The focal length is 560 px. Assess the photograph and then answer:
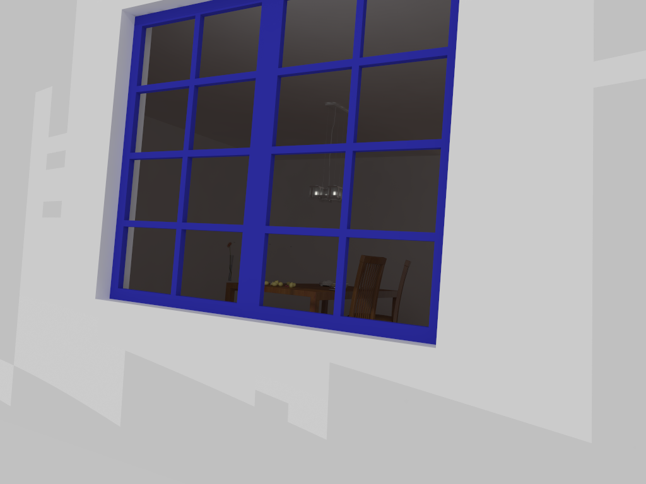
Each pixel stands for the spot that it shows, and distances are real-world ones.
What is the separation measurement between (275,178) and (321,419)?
6748 millimetres

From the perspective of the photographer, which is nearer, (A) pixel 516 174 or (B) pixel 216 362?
(A) pixel 516 174

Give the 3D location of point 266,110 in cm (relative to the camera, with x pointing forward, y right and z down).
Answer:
(239, -24, -56)

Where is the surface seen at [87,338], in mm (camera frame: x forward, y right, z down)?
(2712, -1142, 469)

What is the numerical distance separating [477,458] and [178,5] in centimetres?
235

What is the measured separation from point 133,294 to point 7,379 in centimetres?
96

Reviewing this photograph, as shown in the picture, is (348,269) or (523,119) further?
(348,269)

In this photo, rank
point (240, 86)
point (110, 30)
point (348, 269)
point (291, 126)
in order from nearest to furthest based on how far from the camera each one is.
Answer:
point (110, 30)
point (240, 86)
point (291, 126)
point (348, 269)

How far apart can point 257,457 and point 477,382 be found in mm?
933

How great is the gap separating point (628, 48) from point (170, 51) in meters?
3.46

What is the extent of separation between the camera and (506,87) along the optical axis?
5.97 ft

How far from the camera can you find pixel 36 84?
10.0 ft

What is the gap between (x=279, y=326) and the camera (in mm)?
2180

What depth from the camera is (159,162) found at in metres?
6.61

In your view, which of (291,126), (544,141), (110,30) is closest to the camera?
(544,141)

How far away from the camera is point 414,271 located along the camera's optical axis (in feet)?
24.2

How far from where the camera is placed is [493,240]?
1806 millimetres

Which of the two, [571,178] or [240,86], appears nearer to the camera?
[571,178]

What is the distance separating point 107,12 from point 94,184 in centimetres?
88

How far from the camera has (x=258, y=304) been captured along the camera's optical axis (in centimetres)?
234

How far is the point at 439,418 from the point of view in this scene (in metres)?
1.85

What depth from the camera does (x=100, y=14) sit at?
2838 mm

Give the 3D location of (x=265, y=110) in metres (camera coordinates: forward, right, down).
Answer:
(2.39, -0.24, -0.56)
